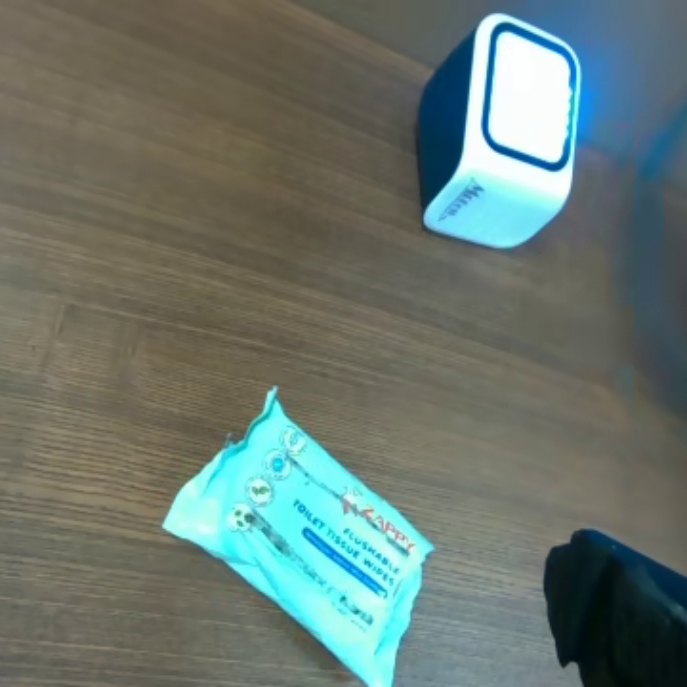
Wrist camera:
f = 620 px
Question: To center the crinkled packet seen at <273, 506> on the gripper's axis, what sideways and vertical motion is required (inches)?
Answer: right by 0.1, down by 4.6

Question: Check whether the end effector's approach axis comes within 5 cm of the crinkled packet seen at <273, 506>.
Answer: No.

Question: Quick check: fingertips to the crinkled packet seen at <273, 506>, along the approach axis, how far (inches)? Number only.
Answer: 5.8

